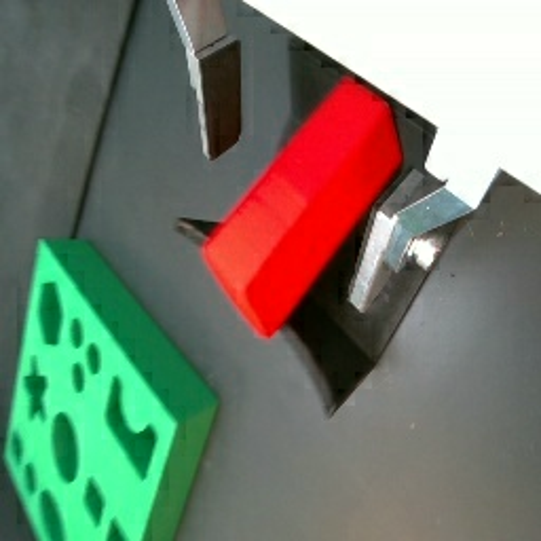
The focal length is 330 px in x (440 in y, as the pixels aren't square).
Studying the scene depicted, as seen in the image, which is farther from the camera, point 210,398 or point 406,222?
point 210,398

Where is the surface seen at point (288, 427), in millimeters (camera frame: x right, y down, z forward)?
(18, 87, 246)

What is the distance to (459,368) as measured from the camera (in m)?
0.18

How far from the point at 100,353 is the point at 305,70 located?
24.0cm

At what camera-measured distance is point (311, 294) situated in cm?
22.6

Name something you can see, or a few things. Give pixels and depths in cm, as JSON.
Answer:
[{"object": "green slab", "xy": [94, 415], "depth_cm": 29.8}, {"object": "red prism", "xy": [303, 208], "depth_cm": 15.0}]

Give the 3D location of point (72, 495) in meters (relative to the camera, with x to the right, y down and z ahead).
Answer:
(-0.187, 0.164, 0.321)

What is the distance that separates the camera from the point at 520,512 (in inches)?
6.77

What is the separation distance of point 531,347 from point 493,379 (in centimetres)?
2.1

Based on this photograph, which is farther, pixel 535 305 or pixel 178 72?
pixel 178 72

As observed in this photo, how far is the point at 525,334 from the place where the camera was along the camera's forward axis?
169 millimetres

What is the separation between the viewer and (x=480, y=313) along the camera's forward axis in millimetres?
180

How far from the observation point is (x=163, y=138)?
31.1 centimetres

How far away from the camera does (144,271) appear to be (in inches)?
13.02

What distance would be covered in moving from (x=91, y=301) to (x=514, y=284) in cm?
31.9

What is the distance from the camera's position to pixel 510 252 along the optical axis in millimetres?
172

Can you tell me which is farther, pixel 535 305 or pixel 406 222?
pixel 535 305

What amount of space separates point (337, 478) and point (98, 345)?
21.5 centimetres
